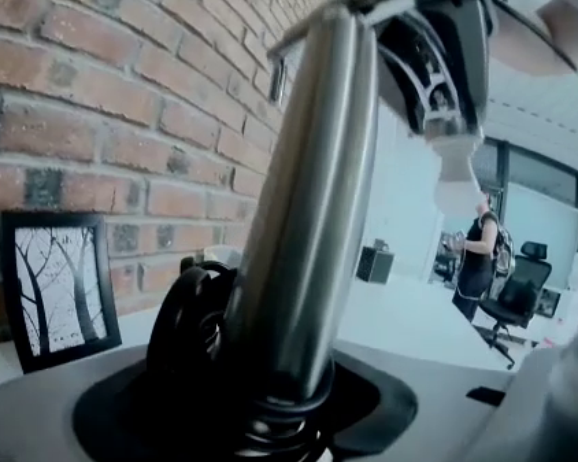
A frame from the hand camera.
the spot at pixel <407, 221> camera depth (centimetres): 174.9
closer: the spot at pixel <391, 166> or the sprung stem at <307, 203>: sprung stem at <307, 203>
closer to viewer the spot at pixel <317, 202> vs the spot at pixel <385, 261>: spot at pixel <317, 202>
closer to camera (the spot at pixel <418, 269> vs the spot at pixel <82, 183>): spot at pixel <82, 183>
the spot at pixel <396, 224> distance from lens (centimetres): 180.8
the spot at pixel <317, 202> / the sprung stem at <307, 203> distance (centimetres): 0.3
